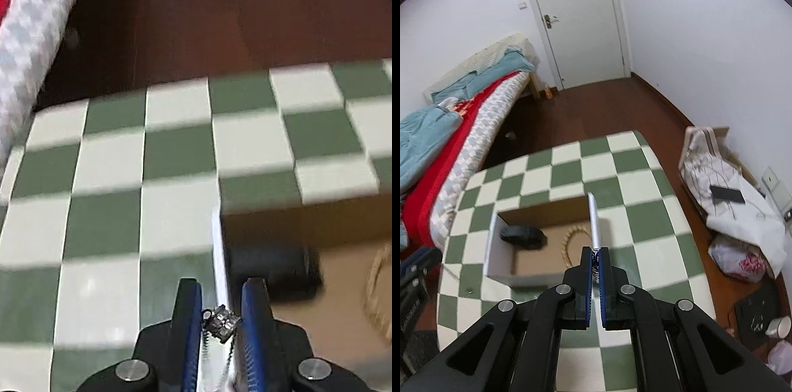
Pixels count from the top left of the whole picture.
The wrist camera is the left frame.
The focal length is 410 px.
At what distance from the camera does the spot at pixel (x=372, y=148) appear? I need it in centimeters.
39.4 centimeters
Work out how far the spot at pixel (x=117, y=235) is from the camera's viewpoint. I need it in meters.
0.376 meters
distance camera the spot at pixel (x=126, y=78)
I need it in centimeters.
128.7 centimeters
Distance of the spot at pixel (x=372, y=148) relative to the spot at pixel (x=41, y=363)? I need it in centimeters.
37.5 centimeters
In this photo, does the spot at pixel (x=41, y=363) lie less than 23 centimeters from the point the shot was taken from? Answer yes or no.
no
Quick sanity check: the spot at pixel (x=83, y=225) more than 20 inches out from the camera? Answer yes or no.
no
